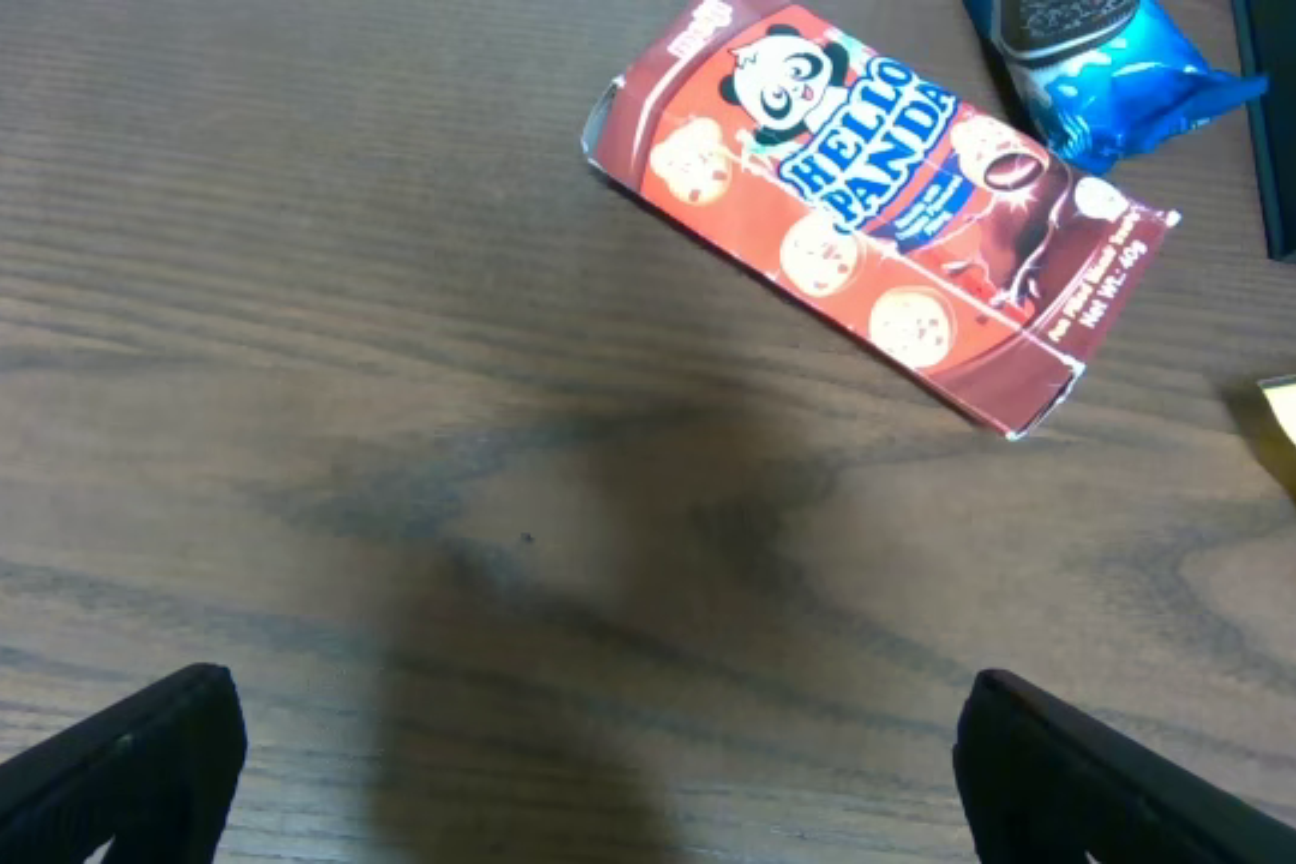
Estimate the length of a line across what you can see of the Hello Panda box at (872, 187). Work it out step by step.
Physical size ≈ 13.6 cm
Edge pixels: (651, 48), (1102, 332)
Size in pixels = √((1102 − 651)² + (332 − 48)²) = 533 px
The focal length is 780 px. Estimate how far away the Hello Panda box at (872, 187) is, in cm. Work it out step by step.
Distance from the camera = focal length × physical size ÷ size in pixels = 780 × 13.6 ÷ 533 = 19.9 cm
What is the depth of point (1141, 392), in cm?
22.5
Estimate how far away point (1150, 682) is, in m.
0.20
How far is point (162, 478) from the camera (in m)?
0.20
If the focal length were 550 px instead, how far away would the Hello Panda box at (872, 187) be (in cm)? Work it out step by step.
Distance from the camera = focal length × physical size ÷ size in pixels = 550 × 13.6 ÷ 533 = 14.0 cm
